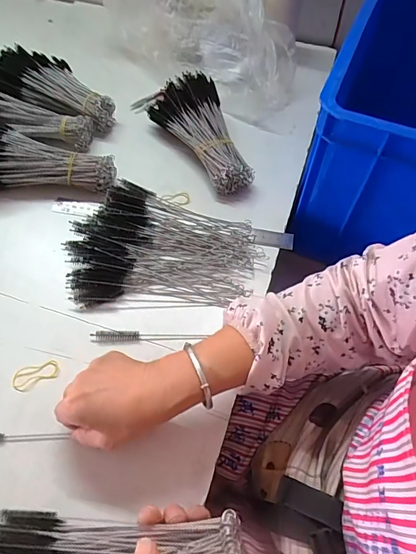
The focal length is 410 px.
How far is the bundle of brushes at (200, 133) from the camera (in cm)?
60.1
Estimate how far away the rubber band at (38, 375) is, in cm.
42.9
